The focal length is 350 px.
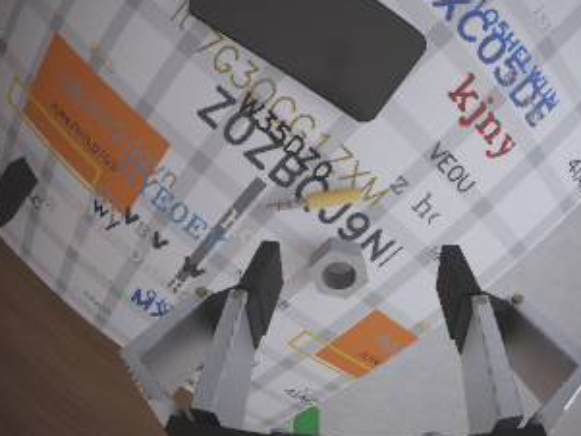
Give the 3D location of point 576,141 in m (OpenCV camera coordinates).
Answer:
(0.213, -0.056, 0.192)

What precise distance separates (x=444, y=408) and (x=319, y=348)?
160.1 cm

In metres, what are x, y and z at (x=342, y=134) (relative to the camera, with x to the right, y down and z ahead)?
(0.033, -0.054, 0.218)

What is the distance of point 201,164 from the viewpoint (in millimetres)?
240

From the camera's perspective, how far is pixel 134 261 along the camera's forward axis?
0.29m

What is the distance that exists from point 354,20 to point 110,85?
17.8 cm

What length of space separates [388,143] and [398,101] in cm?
2.9

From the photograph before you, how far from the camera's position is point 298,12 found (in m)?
0.18

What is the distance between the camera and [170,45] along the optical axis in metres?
0.20

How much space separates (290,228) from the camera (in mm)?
253

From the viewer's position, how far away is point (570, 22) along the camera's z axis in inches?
6.07

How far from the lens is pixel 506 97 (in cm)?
18.9

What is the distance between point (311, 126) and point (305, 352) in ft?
0.68

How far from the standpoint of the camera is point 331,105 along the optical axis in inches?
8.27
